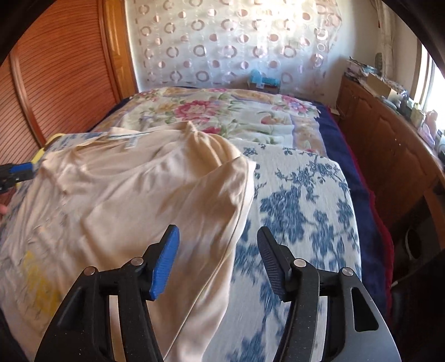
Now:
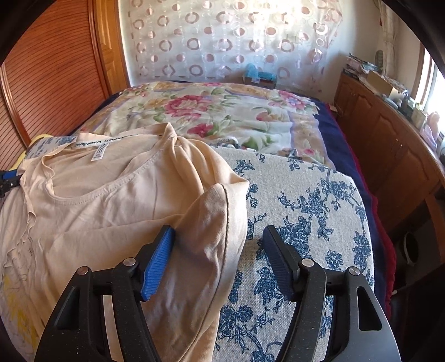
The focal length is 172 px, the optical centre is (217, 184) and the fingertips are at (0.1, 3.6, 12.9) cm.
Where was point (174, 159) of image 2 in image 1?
[197, 146]
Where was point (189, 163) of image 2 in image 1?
[210, 148]
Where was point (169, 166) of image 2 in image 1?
[193, 151]
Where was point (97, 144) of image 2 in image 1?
[128, 136]
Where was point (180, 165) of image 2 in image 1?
[202, 150]
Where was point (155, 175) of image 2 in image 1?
[183, 158]
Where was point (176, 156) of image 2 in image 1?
[199, 144]
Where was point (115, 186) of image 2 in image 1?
[150, 165]
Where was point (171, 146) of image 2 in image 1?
[193, 138]
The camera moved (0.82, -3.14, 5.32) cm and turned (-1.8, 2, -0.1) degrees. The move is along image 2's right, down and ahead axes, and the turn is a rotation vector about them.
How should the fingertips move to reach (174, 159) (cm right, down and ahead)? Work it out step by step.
Same point in image 1: (197, 146)
Lens distortion: small
Corrected for the turn = (197, 146) rotated by (1.8, -2, 0.1) degrees = (191, 140)
Parallax in y = 140 - 159 = -19 px
Pixels from centre = 140 - 184 = -44 px
Depth = (focal length * move down - pixels from centre * move ahead) / parallax = (172 * (-3.14) - (-44) * 5.32) / (-19) = (-540.08 - (-234.08)) / (-19) = -306 / (-19) = 16.1 cm
Right of the camera ~ -4.2 cm
Down from the camera ~ -2.4 cm
From the fingertips = (right, down, depth) - fingertips = (-4.2, -2.4, 16.1) - (0.1, 3.6, 12.9) = (-4.3, -6.0, 3.2) cm
Between the fingers? no
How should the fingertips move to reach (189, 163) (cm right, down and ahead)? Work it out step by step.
Same point in image 1: (210, 148)
Lens distortion: small
Corrected for the turn = (210, 148) rotated by (1.8, -2, 0.1) degrees = (204, 142)
Parallax in y = 142 - 163 = -21 px
Pixels from centre = 142 - 184 = -42 px
Depth = (focal length * move down - pixels from centre * move ahead) / parallax = (172 * (-3.14) - (-42) * 5.32) / (-21) = (-540.08 - (-223.44)) / (-21) = -316.64 / (-21) = 15.1 cm
Right of the camera = (x - centre x) * depth / focal length = (189 - 217) * 15.1 / 172 = -2.5 cm
Down from the camera = (y - centre y) * depth / focal length = (163 - 184) * 15.1 / 172 = -1.8 cm
From the fingertips = (right, down, depth) - fingertips = (-2.5, -1.8, 15.1) - (0.1, 3.6, 12.9) = (-2.6, -5.4, 2.2) cm
Between the fingers? no
